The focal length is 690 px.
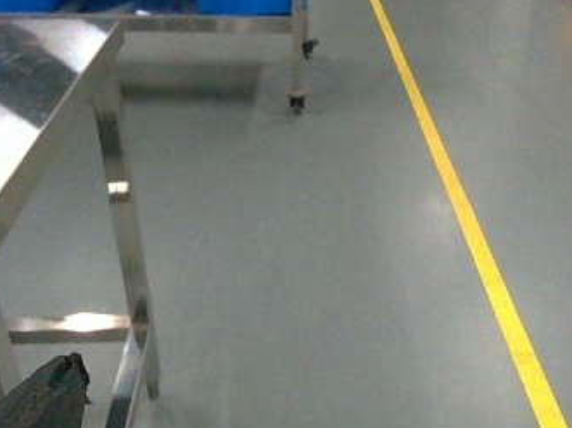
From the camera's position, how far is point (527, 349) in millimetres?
1554

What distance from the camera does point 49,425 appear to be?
87mm

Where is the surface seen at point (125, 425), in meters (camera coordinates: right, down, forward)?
(-0.260, 0.345, 1.131)

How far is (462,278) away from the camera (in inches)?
70.52

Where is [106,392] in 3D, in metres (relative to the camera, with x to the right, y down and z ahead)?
(-0.377, 0.378, 1.466)

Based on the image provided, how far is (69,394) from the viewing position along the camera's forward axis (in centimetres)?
9.5

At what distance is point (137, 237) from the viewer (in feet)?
4.039

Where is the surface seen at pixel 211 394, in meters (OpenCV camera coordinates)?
(-0.153, 0.375, 1.439)

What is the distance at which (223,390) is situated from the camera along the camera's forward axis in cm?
144.8

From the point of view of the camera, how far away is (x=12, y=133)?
2.312 feet

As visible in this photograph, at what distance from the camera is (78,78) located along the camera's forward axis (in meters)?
0.842

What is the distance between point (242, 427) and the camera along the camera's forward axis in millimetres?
1361
